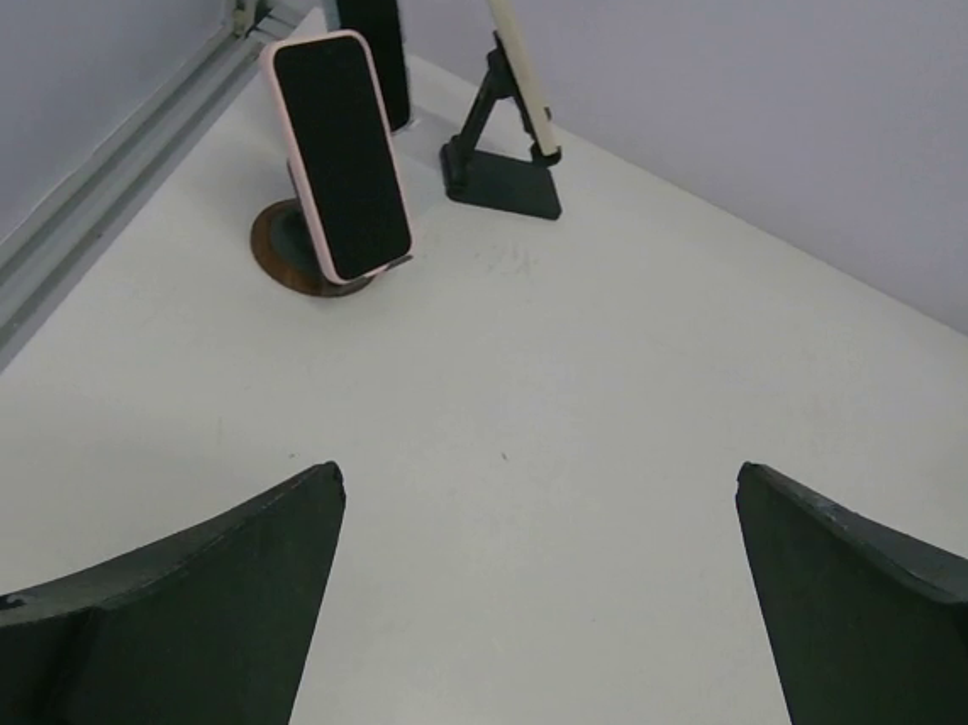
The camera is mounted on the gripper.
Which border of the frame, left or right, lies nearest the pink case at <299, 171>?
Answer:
left
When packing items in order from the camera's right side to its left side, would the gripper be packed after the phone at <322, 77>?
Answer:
no
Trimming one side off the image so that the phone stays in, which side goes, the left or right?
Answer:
right
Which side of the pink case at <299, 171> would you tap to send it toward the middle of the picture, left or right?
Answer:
left
